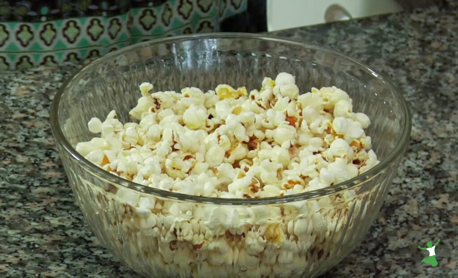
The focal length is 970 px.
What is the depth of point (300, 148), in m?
0.718
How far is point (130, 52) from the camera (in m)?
0.787
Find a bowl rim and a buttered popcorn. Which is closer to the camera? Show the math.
Bowl rim: pixel (214, 200), depth ≈ 60.6 cm
Buttered popcorn: pixel (236, 141), depth ≈ 71.8 cm
Compare the depths: 60.6 < 71.8
Answer: bowl rim
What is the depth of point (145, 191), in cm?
61.2
